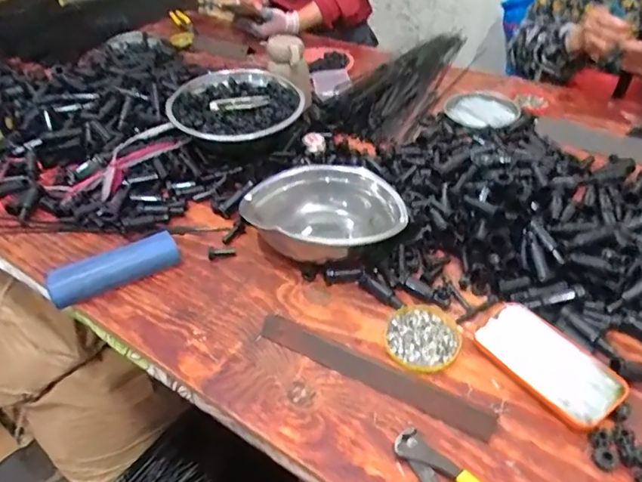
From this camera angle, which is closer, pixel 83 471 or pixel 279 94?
pixel 279 94

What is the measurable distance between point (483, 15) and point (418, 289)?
164.2 cm

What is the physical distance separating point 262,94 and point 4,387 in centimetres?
80.5

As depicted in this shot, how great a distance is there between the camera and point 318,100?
1028mm

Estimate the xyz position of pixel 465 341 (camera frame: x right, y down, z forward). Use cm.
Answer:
(16.3, 11.4, 56.0)

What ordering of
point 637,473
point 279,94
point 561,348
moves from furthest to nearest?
1. point 279,94
2. point 561,348
3. point 637,473

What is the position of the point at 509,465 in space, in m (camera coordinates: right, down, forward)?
(0.173, 0.205, 0.456)

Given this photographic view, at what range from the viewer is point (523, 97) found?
100.5 cm

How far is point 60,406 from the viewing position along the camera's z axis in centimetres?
104.2

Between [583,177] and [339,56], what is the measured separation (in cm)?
64.4

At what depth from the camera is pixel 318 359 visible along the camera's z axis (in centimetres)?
55.1

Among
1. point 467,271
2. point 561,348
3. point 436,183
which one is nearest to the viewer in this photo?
point 561,348

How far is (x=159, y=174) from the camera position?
80.0 centimetres

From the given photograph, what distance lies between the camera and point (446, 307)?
0.601 metres

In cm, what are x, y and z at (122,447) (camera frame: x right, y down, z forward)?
(-44.5, 46.4, 111.8)

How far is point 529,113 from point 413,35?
1289 mm

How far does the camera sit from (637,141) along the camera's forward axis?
850 millimetres

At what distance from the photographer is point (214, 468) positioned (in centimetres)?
105.6

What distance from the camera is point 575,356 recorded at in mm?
524

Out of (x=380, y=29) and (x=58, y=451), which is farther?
(x=380, y=29)

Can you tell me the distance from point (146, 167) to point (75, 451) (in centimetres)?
71.2

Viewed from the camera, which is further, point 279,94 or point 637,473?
point 279,94

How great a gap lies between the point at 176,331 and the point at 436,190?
0.406 metres
